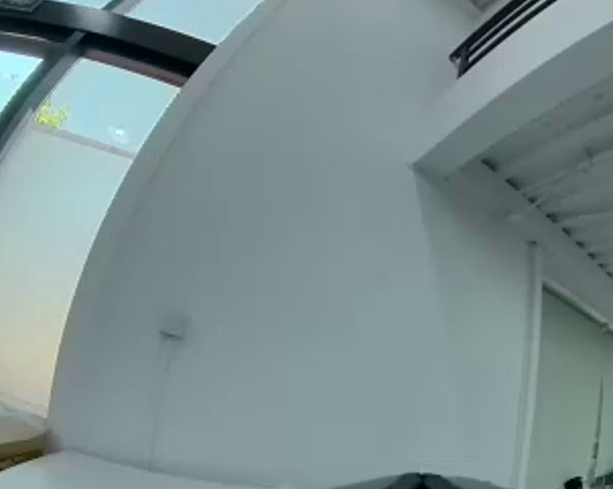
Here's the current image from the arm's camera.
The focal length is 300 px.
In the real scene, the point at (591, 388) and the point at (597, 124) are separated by 8.0 feet, point to point.
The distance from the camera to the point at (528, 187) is 5.5 feet.
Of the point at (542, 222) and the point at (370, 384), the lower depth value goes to the point at (370, 384).
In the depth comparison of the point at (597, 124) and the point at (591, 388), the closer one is the point at (597, 124).
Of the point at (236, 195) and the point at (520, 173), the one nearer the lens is the point at (236, 195).
